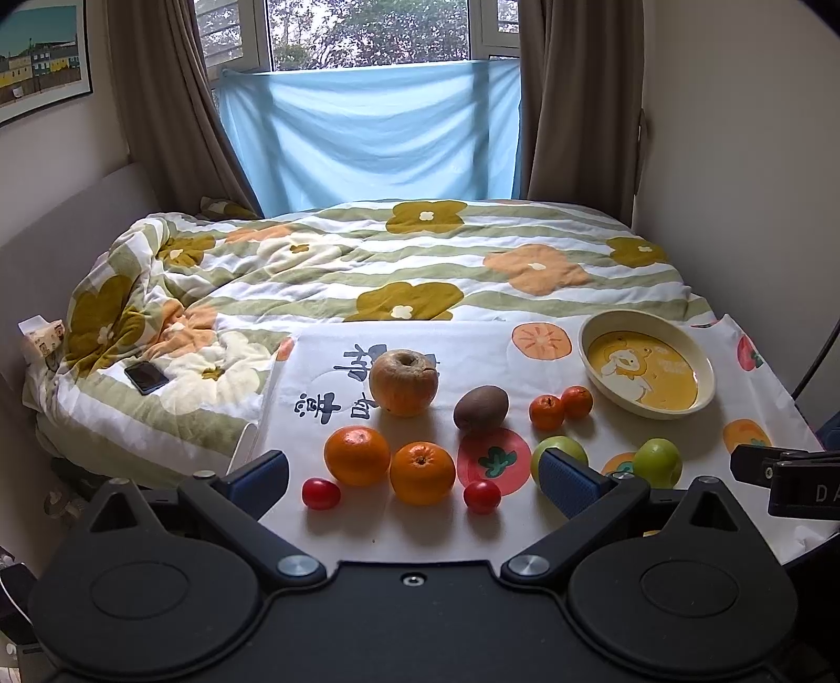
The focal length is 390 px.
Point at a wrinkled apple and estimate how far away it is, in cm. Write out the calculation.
Pixel: (403, 382)
Edges: (369, 375), (436, 391)
Size in pixels = sqrt((436 - 369)^2 + (391 - 375)^2) = 69 px
Real size ≈ 7.3 cm
Distance = focal length * real size / size in pixels = 390 * 7.3 / 69 = 41.3 cm
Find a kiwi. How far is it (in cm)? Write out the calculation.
Pixel: (481, 407)
Edges: (454, 408), (508, 408)
Size in pixels = 508 - 454 = 54 px
Real size ≈ 5.7 cm
Distance = focal length * real size / size in pixels = 390 * 5.7 / 54 = 41.2 cm
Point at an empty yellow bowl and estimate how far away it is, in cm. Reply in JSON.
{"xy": [592, 337], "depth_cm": 49.5}
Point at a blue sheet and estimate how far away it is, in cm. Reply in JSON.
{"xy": [368, 132], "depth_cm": 148.0}
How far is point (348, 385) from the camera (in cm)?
47.0
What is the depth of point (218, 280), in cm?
107.3
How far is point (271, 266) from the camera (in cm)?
110.8
